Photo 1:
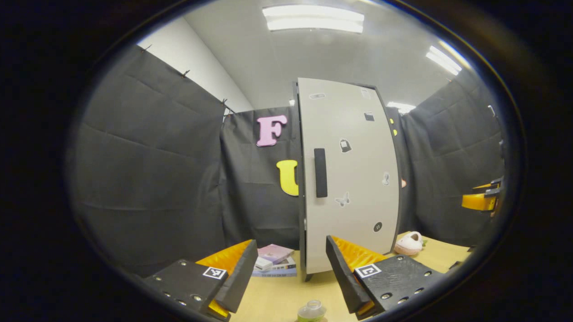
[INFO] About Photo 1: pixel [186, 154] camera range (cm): 79.4
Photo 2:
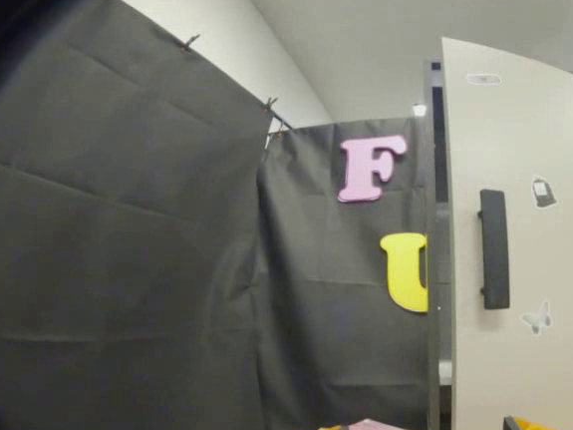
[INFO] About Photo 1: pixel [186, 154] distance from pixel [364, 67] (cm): 284.3
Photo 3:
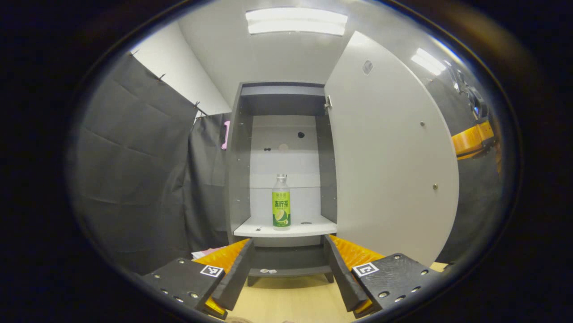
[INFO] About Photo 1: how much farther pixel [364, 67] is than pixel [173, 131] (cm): 104.1
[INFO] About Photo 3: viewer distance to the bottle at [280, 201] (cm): 44.6
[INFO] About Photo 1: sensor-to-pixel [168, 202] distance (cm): 57.5
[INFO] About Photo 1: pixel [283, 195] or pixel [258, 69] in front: pixel [283, 195]
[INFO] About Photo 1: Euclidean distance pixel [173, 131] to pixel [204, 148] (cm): 32.4
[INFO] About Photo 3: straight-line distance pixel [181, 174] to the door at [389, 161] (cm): 126.1
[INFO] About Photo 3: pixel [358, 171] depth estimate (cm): 30.9
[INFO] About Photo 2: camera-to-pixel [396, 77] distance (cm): 256.0
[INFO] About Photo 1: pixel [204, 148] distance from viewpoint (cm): 98.4
